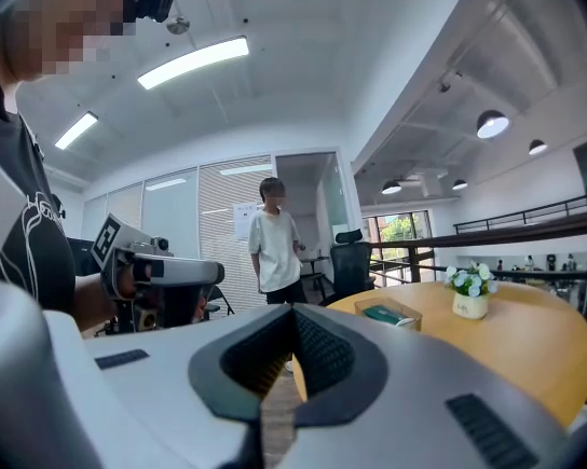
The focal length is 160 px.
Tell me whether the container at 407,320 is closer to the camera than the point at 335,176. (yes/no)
yes
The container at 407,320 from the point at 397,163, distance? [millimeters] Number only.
4707
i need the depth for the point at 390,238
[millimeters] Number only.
4550
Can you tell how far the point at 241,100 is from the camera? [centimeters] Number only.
183.4
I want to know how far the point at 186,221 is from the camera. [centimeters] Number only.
179.2
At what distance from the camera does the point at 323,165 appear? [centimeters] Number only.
218.5
